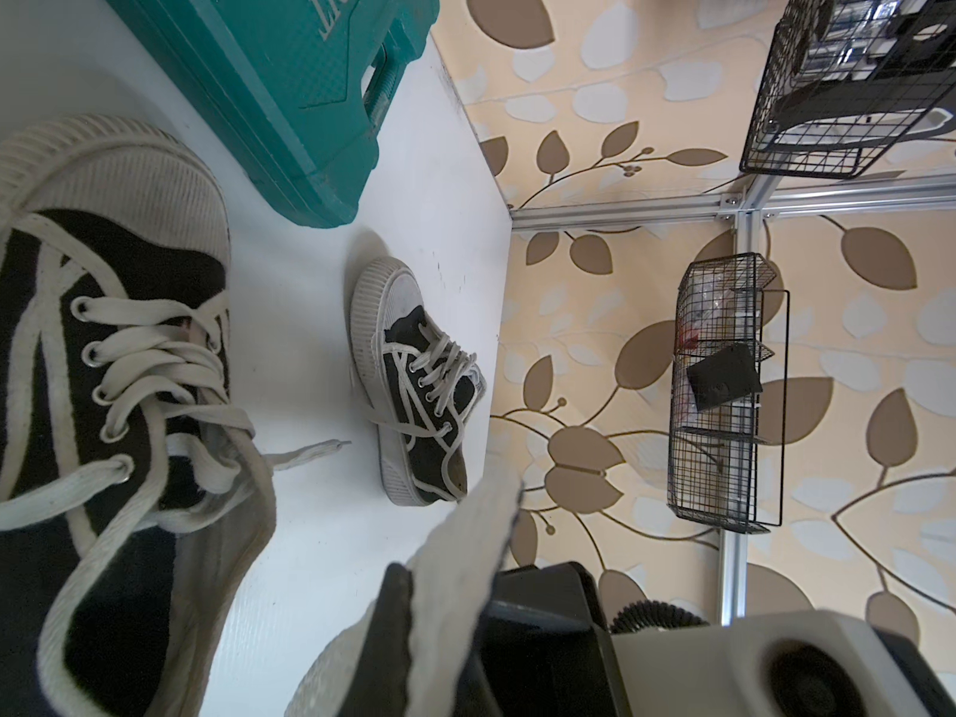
Input: Can you confirm the jaws are lined up with the shoe at (x=422, y=382) to within 1 inch? (Y/N)
Output: N.
